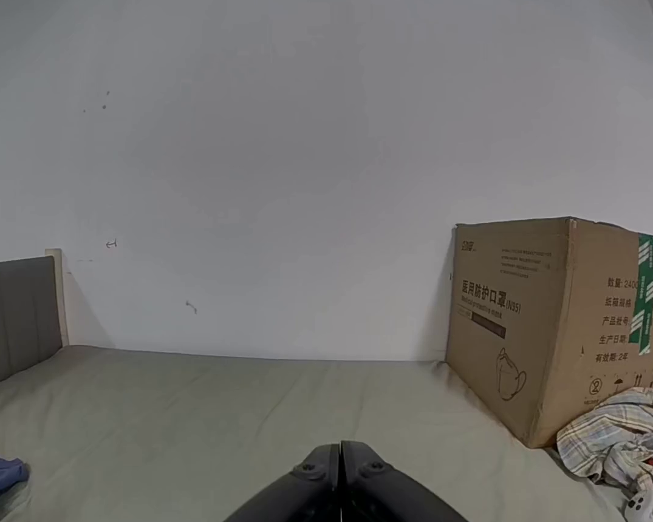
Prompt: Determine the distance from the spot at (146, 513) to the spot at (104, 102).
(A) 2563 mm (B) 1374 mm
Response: B

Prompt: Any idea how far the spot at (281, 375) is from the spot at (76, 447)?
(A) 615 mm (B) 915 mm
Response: A

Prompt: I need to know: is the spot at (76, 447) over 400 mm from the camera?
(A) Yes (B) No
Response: A

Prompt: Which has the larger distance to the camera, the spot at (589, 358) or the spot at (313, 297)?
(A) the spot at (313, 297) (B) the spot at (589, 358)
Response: A

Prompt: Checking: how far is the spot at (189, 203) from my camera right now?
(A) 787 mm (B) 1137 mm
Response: B

